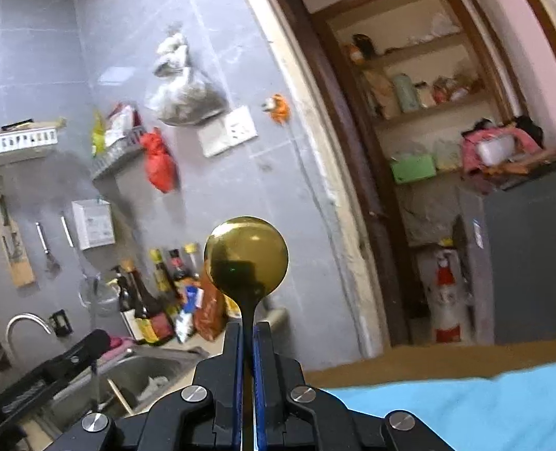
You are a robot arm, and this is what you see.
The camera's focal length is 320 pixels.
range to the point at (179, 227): 97.8 centimeters
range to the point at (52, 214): 83.9 centimeters
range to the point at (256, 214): 84.0 centimeters
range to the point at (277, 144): 76.7 centimeters
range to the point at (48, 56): 87.9 centimeters
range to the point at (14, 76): 74.8 centimeters
